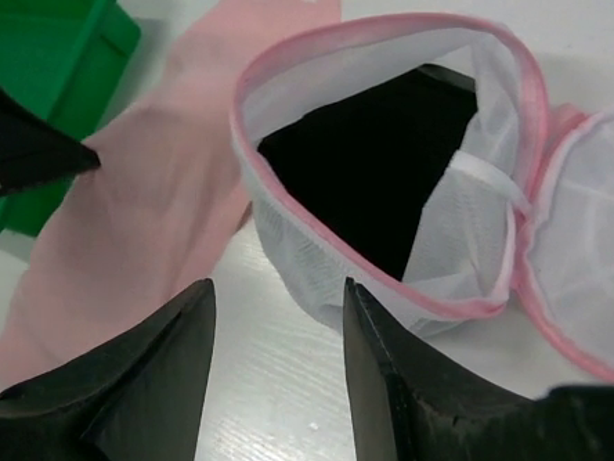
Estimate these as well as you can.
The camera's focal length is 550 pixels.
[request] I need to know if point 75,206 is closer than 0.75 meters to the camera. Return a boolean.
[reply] True
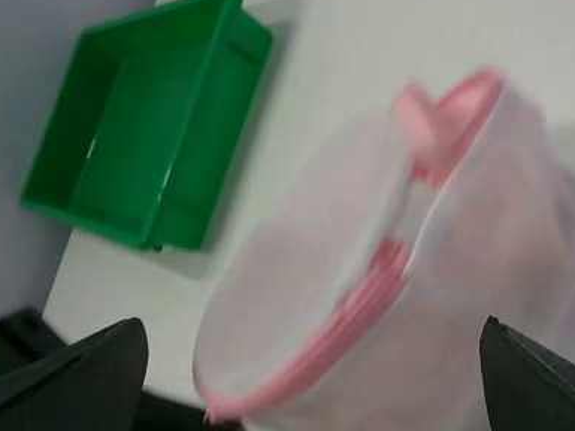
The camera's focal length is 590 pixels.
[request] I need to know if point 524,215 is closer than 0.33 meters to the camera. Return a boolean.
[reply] True
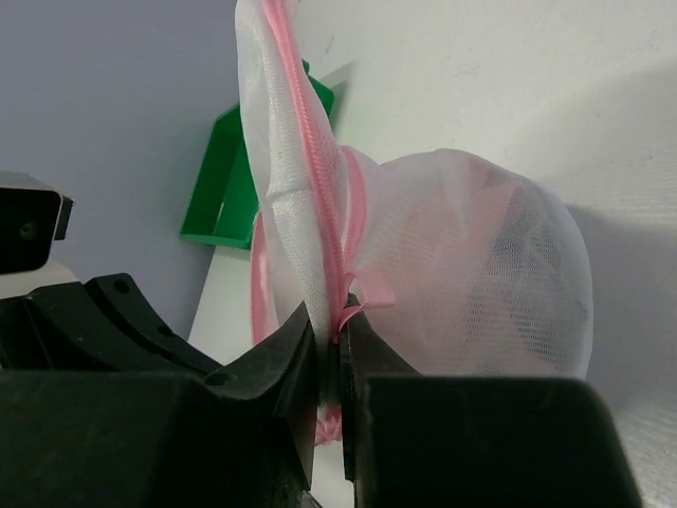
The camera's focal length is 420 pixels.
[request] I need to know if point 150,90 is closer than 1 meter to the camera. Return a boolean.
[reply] True
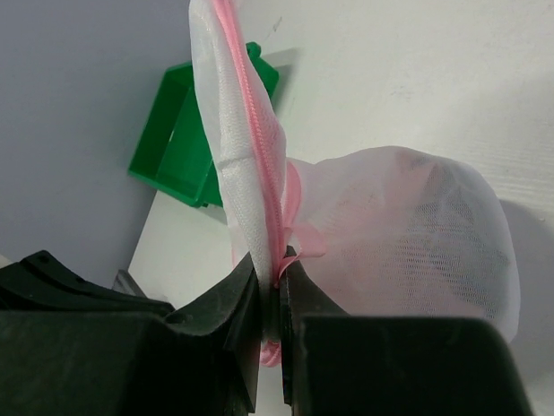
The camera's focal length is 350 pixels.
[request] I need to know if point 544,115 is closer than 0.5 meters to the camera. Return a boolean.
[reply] True
